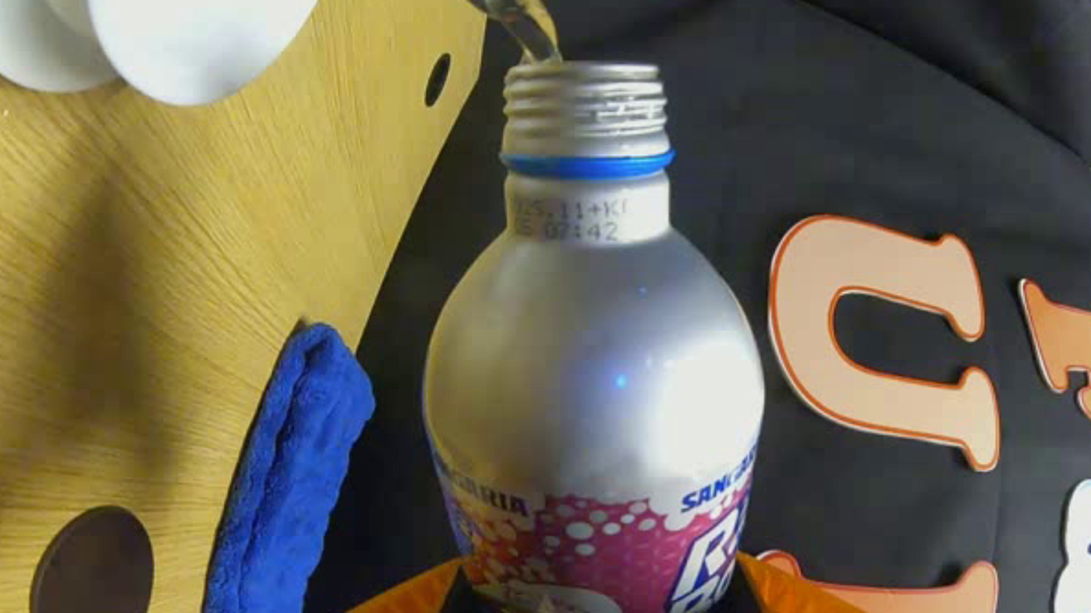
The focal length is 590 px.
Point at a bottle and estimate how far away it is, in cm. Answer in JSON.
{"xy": [594, 353], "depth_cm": 7.7}
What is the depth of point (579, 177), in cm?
7.8
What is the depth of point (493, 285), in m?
0.085
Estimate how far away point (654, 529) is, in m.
0.082
